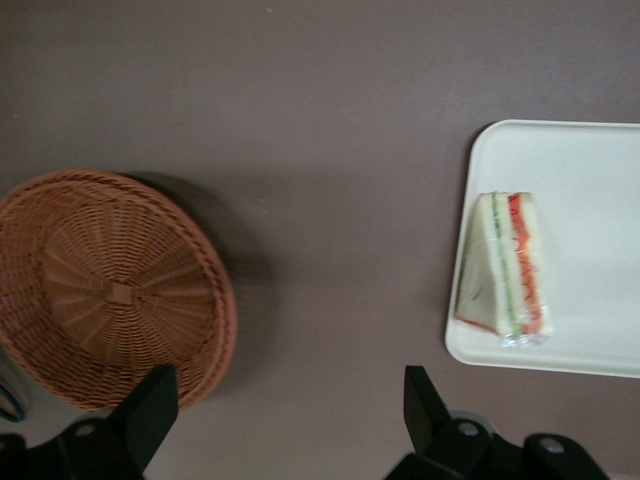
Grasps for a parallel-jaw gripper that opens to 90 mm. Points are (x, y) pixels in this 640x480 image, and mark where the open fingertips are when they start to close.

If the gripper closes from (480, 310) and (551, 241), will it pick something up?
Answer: No

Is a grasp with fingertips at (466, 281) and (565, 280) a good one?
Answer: Yes

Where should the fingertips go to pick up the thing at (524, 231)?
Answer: [[464, 328], [561, 324]]

